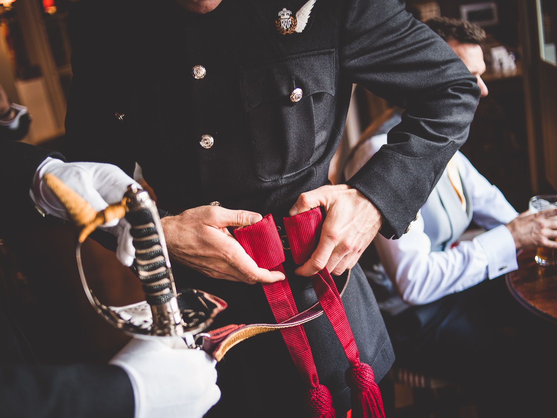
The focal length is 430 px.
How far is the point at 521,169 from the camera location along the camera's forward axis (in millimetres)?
4321

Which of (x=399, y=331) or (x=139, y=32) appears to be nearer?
(x=139, y=32)

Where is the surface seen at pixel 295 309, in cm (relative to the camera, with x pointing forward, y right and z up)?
(85, 3, -20)

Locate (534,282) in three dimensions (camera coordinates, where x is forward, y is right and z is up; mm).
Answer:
(1270, 750, -216)

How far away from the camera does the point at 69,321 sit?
2.79 metres

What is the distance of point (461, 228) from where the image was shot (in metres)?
1.65

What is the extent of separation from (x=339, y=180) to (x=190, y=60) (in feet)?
4.42

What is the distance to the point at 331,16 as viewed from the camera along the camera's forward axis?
829 millimetres

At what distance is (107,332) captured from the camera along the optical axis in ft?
9.17

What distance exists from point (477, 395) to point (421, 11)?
4.10m

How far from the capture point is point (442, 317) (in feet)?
4.86

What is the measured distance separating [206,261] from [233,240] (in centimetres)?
8

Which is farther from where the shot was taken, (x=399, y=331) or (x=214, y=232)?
(x=399, y=331)

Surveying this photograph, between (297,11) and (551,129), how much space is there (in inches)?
136

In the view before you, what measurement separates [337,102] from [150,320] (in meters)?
0.58

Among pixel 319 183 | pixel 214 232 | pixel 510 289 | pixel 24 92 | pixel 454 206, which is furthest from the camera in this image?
pixel 24 92

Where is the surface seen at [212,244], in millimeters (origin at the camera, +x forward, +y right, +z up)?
(763, -117, -63)

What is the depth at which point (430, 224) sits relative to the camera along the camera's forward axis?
154cm

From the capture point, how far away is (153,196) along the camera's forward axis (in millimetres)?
2314

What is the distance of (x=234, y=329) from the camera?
0.68m

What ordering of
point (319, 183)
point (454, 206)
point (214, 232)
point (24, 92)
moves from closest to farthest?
point (214, 232) < point (319, 183) < point (454, 206) < point (24, 92)

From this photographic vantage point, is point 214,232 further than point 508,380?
No

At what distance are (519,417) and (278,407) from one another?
3.03 ft
